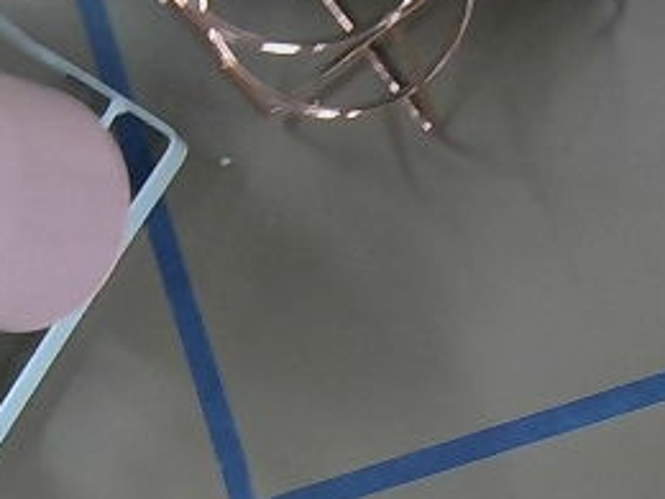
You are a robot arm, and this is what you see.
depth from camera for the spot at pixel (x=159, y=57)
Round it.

Depth: 42 cm.

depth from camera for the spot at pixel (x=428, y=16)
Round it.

Depth: 41 cm.

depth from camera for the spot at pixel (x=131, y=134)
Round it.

Depth: 42 cm.

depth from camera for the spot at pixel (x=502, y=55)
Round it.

Depth: 41 cm.

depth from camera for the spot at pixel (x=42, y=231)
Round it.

Depth: 32 cm.

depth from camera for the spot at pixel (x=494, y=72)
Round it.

Depth: 41 cm.

